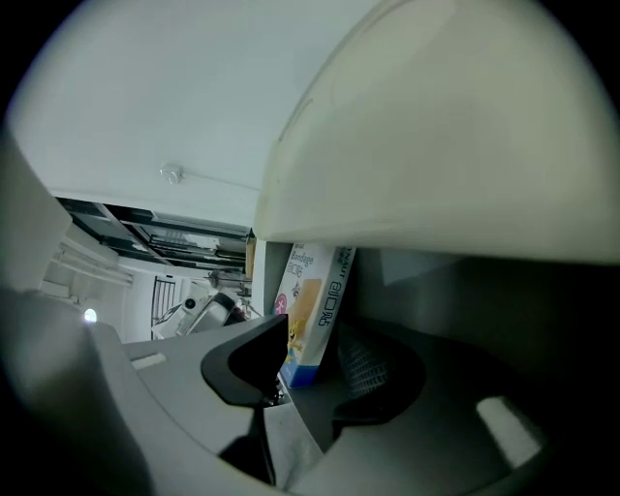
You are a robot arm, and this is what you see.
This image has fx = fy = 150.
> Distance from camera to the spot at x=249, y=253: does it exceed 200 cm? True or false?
False
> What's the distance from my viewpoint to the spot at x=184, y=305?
18.4 cm
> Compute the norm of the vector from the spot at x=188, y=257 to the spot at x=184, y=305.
330.4 cm
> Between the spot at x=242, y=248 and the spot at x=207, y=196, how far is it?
165.7 cm
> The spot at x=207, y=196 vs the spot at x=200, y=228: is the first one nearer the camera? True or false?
True
